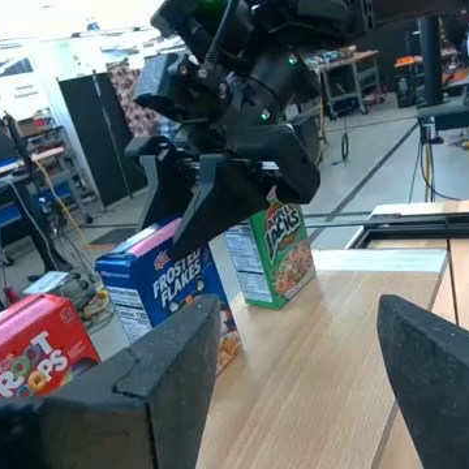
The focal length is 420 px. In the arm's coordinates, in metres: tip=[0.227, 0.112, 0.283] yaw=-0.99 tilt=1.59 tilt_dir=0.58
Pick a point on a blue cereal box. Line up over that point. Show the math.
Blue cereal box: at (155, 284)
Spot straight below the gripper: below the image
Error right in the image: about -0.097 m
Error up in the image: about 0.163 m
Image right, in the arm's axes = (cos(yaw), sin(yaw)) = (cos(-0.99), sin(-0.99)) = (0.549, -0.836)
Image up, in the arm's axes = (-sin(yaw), cos(yaw)) = (0.836, 0.549)
Move = error right * image right + error up * image up = -0.097 * (0.549, -0.836) + 0.163 * (0.836, 0.549) = (0.083, 0.171) m
Goal = tip + move = (0.227, 0.112) + (0.083, 0.171) = (0.310, 0.283) m
Length of the move = sqrt(0.083^2 + 0.171^2) = 0.190 m
Lined up before the move (within 0.02 m)? 0.190 >= 0.02, so no
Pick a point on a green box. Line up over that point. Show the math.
Green box: at (267, 241)
Spot straight below the gripper: below the image
Error right in the image: about -0.024 m
Error up in the image: about 0.268 m
Image right, in the arm's axes = (cos(yaw), sin(yaw)) = (cos(-0.99), sin(-0.99)) = (0.549, -0.836)
Image up, in the arm's axes = (-sin(yaw), cos(yaw)) = (0.836, 0.549)
Move = error right * image right + error up * image up = -0.024 * (0.549, -0.836) + 0.268 * (0.836, 0.549) = (0.211, 0.167) m
Goal = tip + move = (0.227, 0.112) + (0.211, 0.167) = (0.438, 0.279) m
Length of the move = sqrt(0.211^2 + 0.167^2) = 0.269 m
Lined up before the move (within 0.02 m)? 0.269 >= 0.02, so no
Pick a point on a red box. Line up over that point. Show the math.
Red box: at (25, 352)
Spot straight below the gripper: below the image
Error right in the image: about -0.148 m
Error up in the image: about 0.090 m
Image right, in the arm's axes = (cos(yaw), sin(yaw)) = (cos(-0.99), sin(-0.99)) = (0.549, -0.836)
Image up, in the arm's axes = (-sin(yaw), cos(yaw)) = (0.836, 0.549)
Move = error right * image right + error up * image up = -0.148 * (0.549, -0.836) + 0.090 * (0.836, 0.549) = (-0.006, 0.173) m
Goal = tip + move = (0.227, 0.112) + (-0.006, 0.173) = (0.221, 0.285) m
Length of the move = sqrt((-0.006)^2 + 0.173^2) = 0.173 m
Lined up before the move (within 0.02 m)? 0.173 >= 0.02, so no
